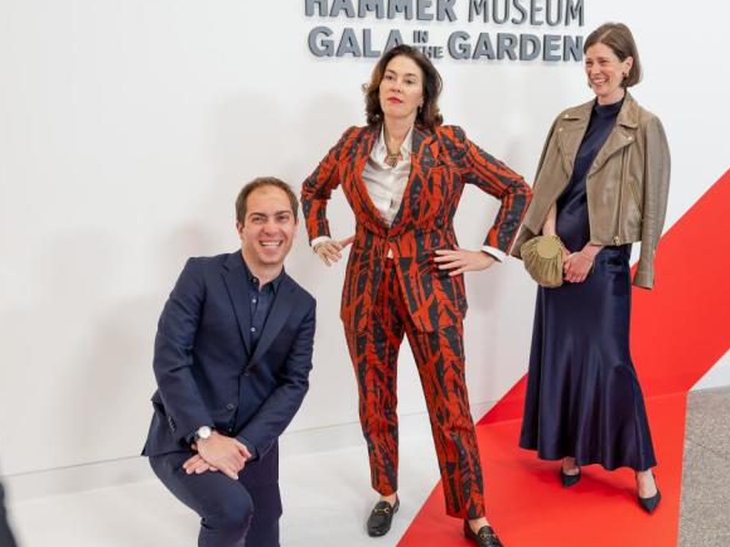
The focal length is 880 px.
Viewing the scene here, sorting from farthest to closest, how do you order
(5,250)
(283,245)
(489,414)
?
(489,414)
(5,250)
(283,245)

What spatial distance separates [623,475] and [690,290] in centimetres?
125

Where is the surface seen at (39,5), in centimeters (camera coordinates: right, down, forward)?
(-113, -93, 312)

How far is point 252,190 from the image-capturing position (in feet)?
8.87

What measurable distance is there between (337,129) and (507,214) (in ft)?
2.91

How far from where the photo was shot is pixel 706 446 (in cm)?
386

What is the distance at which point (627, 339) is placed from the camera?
10.9ft

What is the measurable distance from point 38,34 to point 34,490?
1.71 m

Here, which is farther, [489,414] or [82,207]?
[489,414]

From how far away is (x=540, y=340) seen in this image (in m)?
3.51

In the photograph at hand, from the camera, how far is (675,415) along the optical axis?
426 cm

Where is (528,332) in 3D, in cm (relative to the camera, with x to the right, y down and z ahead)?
(77, 28, 414)

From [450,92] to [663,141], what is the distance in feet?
3.24

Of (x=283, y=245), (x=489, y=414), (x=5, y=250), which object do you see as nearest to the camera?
(x=283, y=245)

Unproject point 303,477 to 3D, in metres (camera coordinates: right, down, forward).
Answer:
(-0.25, 0.83, 3.58)

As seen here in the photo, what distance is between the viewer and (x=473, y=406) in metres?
4.14

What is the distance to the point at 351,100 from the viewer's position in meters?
3.58

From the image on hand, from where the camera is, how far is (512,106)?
12.7ft

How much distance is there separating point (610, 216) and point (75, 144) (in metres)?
1.95

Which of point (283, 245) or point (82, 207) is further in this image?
point (82, 207)

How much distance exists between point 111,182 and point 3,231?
420mm

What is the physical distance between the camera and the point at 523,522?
3.20 metres
